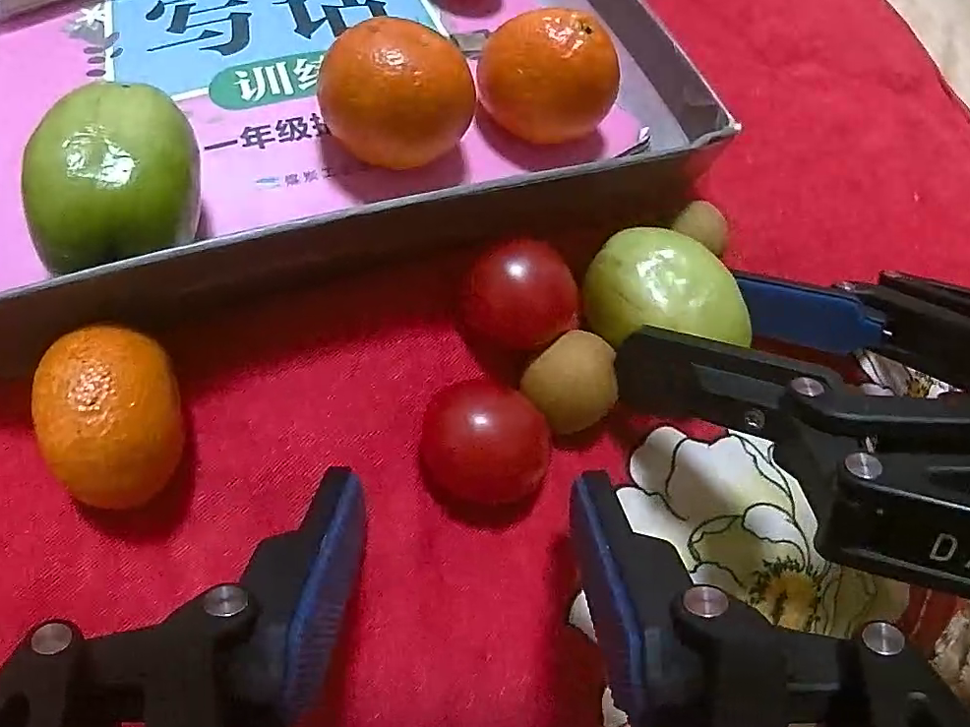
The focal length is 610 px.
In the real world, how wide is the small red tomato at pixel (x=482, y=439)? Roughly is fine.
Around 1 inch
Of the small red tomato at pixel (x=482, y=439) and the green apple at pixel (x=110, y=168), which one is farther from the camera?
The small red tomato
